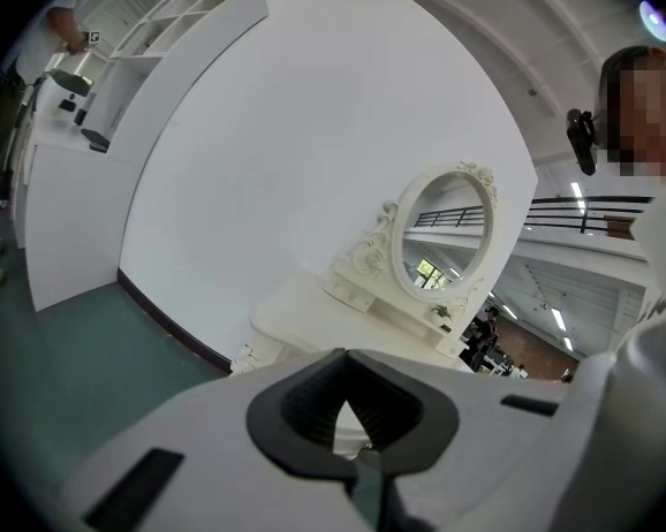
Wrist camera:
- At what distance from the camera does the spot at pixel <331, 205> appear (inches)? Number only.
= 25.8
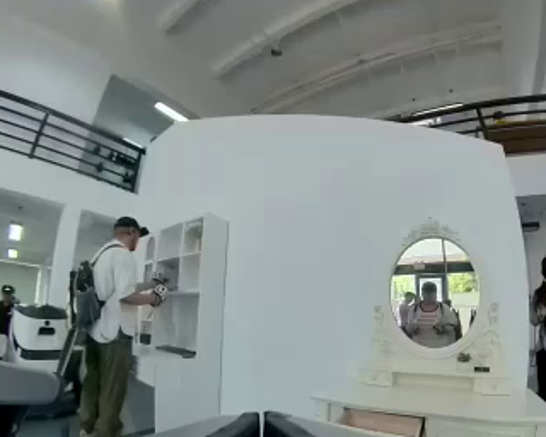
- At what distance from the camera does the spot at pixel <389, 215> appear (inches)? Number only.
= 57.0
